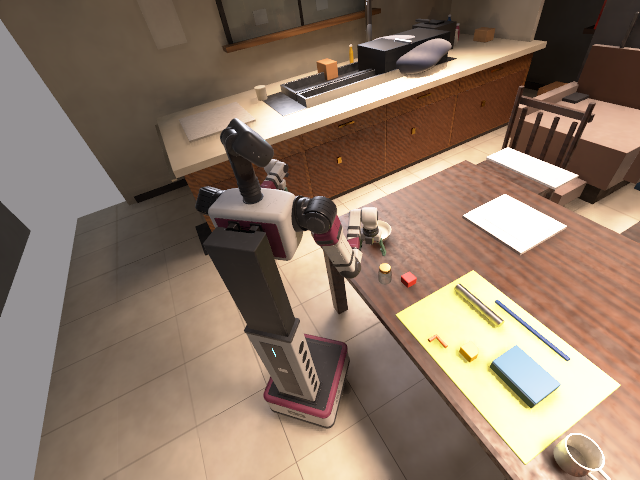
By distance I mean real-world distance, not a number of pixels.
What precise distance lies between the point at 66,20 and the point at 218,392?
335.1 centimetres

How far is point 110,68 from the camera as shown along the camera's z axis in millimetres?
2996

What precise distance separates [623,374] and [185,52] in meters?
4.024

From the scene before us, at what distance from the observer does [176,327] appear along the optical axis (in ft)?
7.753

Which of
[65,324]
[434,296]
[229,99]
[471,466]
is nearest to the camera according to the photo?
[434,296]

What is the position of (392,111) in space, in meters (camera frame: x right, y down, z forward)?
(0.697, -1.236, 2.971)

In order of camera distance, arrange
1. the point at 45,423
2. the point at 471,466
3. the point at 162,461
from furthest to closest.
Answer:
the point at 45,423, the point at 162,461, the point at 471,466

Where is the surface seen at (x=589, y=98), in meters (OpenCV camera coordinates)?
(2.663, -1.398, 3.052)

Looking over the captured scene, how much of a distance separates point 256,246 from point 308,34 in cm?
368.5

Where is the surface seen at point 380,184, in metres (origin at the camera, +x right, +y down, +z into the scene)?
(0.662, -0.607, 3.379)

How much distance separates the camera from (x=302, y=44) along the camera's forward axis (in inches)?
144.56

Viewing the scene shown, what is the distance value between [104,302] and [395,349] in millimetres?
2441

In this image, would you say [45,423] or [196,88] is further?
[196,88]

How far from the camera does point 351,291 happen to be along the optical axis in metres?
2.383

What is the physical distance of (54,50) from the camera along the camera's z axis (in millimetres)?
2753

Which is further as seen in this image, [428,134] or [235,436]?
[428,134]

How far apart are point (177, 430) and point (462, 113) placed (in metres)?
3.846

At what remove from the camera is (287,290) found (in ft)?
8.128

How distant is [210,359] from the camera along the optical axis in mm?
2128

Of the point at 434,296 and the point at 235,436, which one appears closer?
the point at 434,296

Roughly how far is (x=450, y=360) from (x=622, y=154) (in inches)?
96.39

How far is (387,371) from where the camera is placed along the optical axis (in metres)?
1.904

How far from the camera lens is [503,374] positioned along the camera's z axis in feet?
3.411
